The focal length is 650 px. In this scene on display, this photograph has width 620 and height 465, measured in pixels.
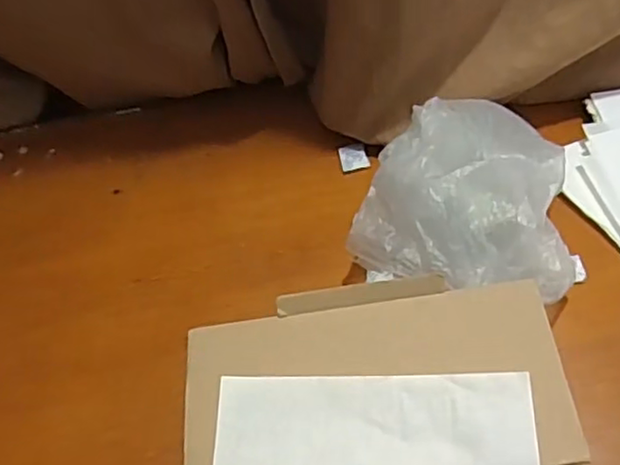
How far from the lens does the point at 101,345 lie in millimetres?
609

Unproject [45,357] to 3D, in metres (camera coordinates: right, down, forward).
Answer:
(-0.234, 0.112, 0.605)

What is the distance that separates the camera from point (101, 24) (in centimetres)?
59.7

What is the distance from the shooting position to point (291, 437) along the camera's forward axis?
44.9 centimetres

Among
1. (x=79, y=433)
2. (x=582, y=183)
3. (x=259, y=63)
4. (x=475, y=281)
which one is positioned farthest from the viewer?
(x=259, y=63)

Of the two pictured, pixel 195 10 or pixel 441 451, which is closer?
pixel 441 451

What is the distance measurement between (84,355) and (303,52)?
1.199 ft

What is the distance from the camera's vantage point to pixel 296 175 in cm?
69.7

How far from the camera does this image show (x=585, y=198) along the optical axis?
2.024 feet

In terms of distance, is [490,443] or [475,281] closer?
[490,443]

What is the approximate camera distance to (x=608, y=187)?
61.7 centimetres

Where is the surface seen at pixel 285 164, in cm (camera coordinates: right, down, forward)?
(-2.6, -7.3, 70.7)

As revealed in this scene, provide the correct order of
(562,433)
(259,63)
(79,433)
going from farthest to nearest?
(259,63)
(79,433)
(562,433)

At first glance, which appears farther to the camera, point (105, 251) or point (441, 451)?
point (105, 251)

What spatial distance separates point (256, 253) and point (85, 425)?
0.21 m

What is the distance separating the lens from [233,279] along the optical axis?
0.65m

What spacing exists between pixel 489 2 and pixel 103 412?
19.47 inches

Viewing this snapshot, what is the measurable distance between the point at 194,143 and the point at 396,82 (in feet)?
0.83

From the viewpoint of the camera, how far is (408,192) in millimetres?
538

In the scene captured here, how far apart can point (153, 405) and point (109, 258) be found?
6.57 inches

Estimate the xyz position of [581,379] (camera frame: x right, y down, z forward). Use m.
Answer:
(0.232, 0.126, 0.540)

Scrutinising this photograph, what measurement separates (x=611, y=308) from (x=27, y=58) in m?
0.60

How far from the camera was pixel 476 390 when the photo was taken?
0.44m
